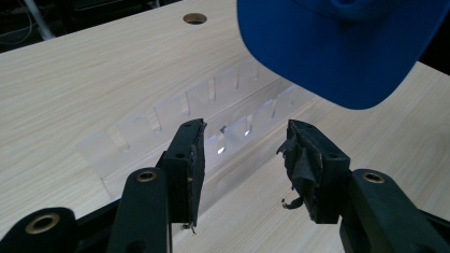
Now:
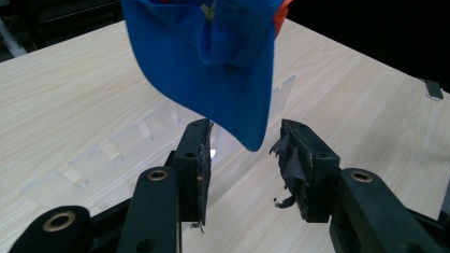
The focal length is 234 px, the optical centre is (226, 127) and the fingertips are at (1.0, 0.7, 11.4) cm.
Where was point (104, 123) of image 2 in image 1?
[141, 99]
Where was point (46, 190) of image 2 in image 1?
[95, 149]
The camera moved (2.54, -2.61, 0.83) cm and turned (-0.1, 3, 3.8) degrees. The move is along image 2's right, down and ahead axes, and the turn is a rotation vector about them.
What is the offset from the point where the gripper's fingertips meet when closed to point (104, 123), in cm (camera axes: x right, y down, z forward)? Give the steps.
In image 1: (141, 99)
Lens distortion: small
Without the rotation = (141, 99) rotated by (0.1, -3, -3.8) degrees = (125, 104)
Parallax in x = 125 - 104 = 21 px
Pixels from centre = 125 - 226 = -101 px
Depth = (focal length * move right - pixels from centre * move ahead) / parallax = (234 * 2.54 - (-101) * 0.83) / 21 = (594.36 - (-83.83)) / 21 = 678.19 / 21 = 32.3 cm
Right of the camera ~ -17.0 cm
Down from the camera ~ -0.6 cm
Offset = (right, down, depth) - fingertips = (-17.0, -0.6, 32.3) - (1.0, 0.7, 11.4) = (-18.0, -1.3, 20.9) cm
Would the fingertips close on that exact spot? no
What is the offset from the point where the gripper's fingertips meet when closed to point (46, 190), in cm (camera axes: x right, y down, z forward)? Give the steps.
In image 1: (95, 149)
Lens distortion: small
Without the rotation = (95, 149) rotated by (0.1, -3, -3.8) degrees = (80, 159)
Parallax in x = 80 - 46 = 34 px
Pixels from centre = 80 - 226 = -146 px
Depth = (focal length * move right - pixels from centre * move ahead) / parallax = (234 * 2.54 - (-146) * 0.83) / 34 = (594.36 - (-121.18)) / 34 = 715.54 / 34 = 21.0 cm
Right of the camera ~ -16.4 cm
Down from the camera ~ 5.7 cm
Offset = (right, down, depth) - fingertips = (-16.4, 5.7, 21.0) - (1.0, 0.7, 11.4) = (-17.4, 5.0, 9.6) cm
Would the fingertips close on that exact spot? no
